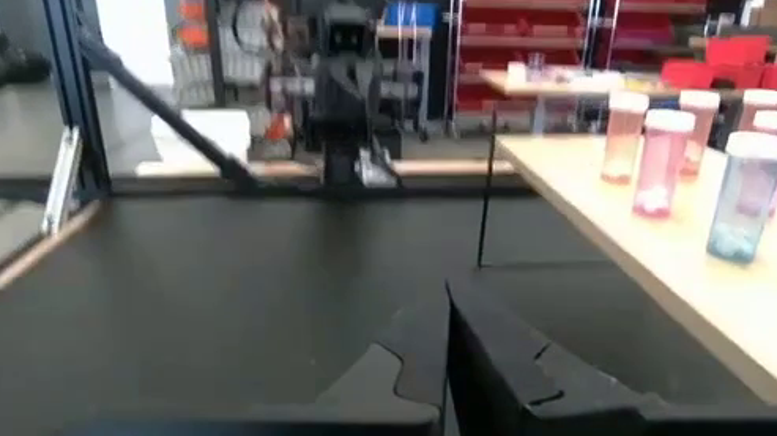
> When adding a border on one side to centre the white cap @ [749, 145], which side is left without a border, left or right?
left
> Hooking the white cap @ [749, 145] and towing it leftward across the picture would take it which way, toward the centre or away from the centre?
toward the centre
